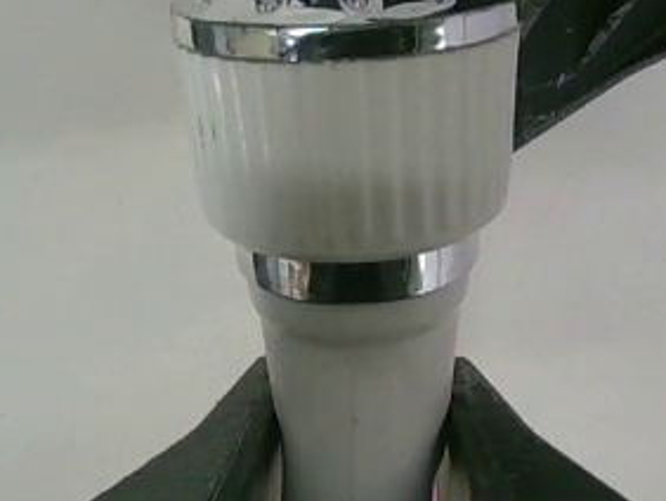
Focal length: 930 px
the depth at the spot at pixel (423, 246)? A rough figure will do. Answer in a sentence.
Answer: In this image, the depth of the spot at pixel (423, 246) is roughly 10 centimeters.
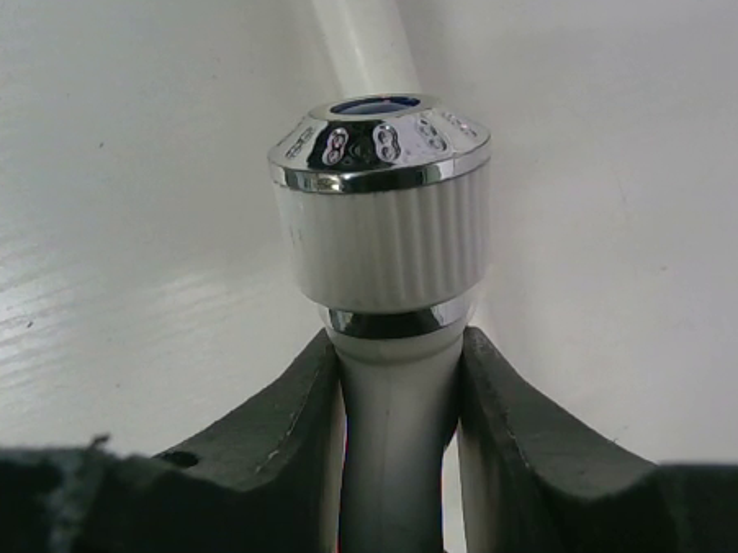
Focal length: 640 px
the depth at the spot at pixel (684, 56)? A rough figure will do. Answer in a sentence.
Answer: In this image, the depth of the spot at pixel (684, 56) is roughly 27 centimeters.
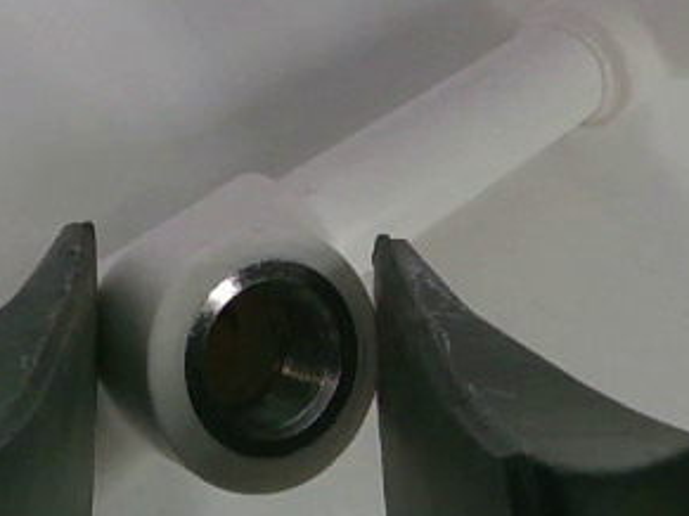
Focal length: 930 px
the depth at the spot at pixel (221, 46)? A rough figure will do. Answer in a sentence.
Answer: In this image, the depth of the spot at pixel (221, 46) is roughly 21 centimeters.
